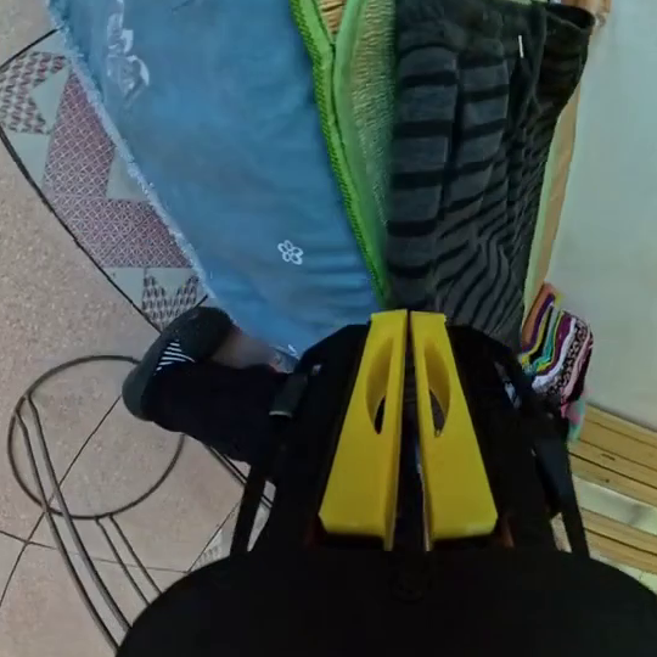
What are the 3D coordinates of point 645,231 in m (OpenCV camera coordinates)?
(0.956, -0.313, 0.721)

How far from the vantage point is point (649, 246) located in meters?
0.74

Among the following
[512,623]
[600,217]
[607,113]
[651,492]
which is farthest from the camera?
[651,492]

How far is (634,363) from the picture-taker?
1.17 metres

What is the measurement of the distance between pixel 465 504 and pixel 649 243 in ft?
4.00

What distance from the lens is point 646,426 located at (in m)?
1.42

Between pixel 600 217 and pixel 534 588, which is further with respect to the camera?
pixel 600 217

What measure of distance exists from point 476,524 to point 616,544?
92.89 inches

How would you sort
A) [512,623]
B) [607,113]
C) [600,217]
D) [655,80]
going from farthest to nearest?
[600,217], [607,113], [655,80], [512,623]

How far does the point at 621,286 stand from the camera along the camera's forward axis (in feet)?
3.09

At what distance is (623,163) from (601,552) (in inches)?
81.54

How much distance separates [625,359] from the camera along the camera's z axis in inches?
47.01

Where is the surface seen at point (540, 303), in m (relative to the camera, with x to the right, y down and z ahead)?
(0.820, -0.102, 1.153)

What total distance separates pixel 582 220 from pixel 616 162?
0.26 meters

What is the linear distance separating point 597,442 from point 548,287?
1121 mm

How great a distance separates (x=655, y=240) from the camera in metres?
0.71

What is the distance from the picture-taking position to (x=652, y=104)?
0.45m

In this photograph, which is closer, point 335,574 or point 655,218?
point 335,574

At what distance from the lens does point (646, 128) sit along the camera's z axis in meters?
0.51

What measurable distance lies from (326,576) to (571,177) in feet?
3.76

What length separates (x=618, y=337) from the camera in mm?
1134

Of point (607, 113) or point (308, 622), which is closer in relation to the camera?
point (308, 622)

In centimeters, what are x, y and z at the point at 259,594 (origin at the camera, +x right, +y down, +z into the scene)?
(-1.4, 4.5, 4.8)
